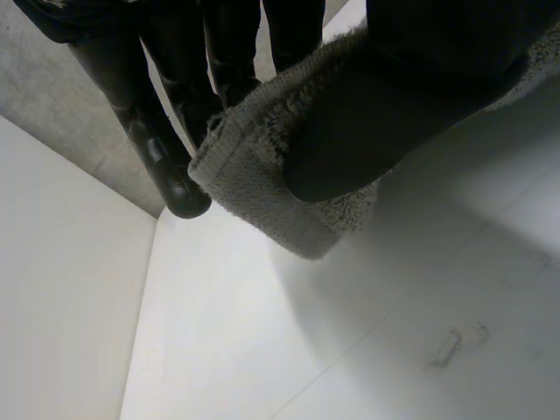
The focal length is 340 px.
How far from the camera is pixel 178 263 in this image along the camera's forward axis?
0.414 metres

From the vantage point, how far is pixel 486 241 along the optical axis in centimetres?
14.0

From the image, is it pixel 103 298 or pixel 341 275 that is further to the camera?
pixel 103 298

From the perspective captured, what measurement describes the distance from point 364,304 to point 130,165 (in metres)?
0.567

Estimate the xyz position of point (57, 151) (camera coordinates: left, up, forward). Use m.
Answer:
(0.382, 0.105, 0.583)

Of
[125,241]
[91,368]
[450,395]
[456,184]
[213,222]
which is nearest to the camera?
[450,395]

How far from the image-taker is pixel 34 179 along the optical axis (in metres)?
0.475

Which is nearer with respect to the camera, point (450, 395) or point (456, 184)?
point (450, 395)

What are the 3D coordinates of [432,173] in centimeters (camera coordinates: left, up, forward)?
(-8.2, 2.1, 18.5)

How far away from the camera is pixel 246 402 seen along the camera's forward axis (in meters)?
0.192

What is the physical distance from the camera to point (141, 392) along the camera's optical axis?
11.64 inches

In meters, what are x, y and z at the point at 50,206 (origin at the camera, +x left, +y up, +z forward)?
(0.308, 0.009, 0.455)

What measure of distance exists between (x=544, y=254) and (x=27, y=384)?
1.164ft

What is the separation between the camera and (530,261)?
123 mm

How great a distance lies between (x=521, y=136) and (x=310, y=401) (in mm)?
157

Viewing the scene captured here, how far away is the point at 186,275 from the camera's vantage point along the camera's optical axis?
37.4 centimetres

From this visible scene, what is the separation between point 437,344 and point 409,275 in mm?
35

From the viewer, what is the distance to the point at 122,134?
0.597 m

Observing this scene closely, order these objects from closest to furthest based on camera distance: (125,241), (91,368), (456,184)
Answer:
(456,184)
(91,368)
(125,241)

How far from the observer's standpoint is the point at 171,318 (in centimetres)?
33.5

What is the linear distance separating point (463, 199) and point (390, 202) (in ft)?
0.141

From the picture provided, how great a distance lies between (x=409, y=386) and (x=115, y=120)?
23.84 inches

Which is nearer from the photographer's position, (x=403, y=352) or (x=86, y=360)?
(x=403, y=352)
